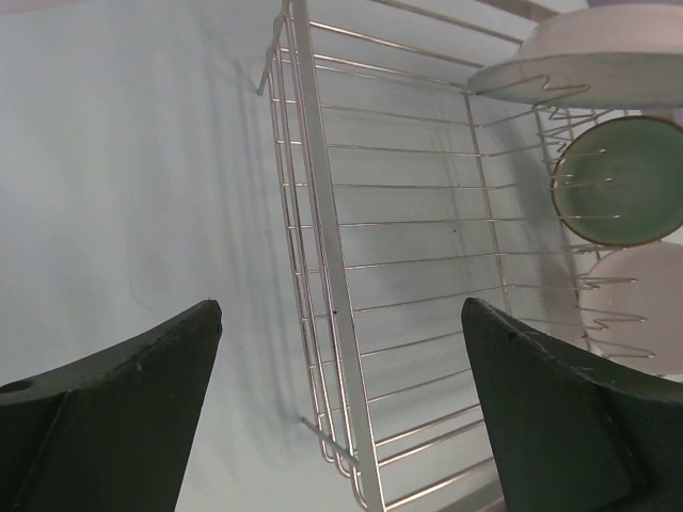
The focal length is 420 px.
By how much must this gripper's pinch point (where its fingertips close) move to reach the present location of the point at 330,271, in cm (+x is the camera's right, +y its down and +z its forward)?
(-0.4, -1.1, 3.3)

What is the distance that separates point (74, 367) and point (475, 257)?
0.34 meters

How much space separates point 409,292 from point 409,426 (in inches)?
4.00

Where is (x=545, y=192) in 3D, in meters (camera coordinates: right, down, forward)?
(0.217, -0.067, 0.443)

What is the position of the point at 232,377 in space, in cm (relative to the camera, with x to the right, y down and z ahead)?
(-6.8, 7.4, 25.3)

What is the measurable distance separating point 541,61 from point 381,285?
0.19 meters

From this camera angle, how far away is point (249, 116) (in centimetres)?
28.6

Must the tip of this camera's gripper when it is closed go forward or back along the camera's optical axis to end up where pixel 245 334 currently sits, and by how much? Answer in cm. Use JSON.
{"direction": "forward", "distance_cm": 11.2}

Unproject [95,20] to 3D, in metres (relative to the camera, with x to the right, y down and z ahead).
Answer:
(-0.145, -0.137, 0.243)

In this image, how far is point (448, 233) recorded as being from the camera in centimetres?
36.3

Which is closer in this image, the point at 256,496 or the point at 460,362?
the point at 256,496

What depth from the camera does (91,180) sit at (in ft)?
0.76

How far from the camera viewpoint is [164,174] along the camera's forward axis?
0.25m

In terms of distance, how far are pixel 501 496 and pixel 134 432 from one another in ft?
1.18

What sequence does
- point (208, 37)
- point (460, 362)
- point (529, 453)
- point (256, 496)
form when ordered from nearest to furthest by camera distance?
point (529, 453) → point (256, 496) → point (208, 37) → point (460, 362)

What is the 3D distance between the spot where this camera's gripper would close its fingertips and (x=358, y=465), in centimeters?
8.8

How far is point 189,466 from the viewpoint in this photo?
23.2cm

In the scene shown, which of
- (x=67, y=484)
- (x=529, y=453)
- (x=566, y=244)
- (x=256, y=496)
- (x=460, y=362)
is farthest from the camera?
(x=566, y=244)

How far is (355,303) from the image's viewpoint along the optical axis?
12.01 inches

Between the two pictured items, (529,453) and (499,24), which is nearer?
(529,453)

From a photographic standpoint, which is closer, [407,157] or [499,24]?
[407,157]

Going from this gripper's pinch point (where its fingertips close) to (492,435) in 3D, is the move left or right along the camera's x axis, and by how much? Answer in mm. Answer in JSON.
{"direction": "right", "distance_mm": 45}

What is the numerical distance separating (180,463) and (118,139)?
7.82 inches

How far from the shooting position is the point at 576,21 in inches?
10.61

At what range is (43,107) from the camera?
0.22 metres

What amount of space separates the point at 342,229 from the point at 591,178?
0.829 ft

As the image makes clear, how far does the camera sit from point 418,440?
31.7 centimetres
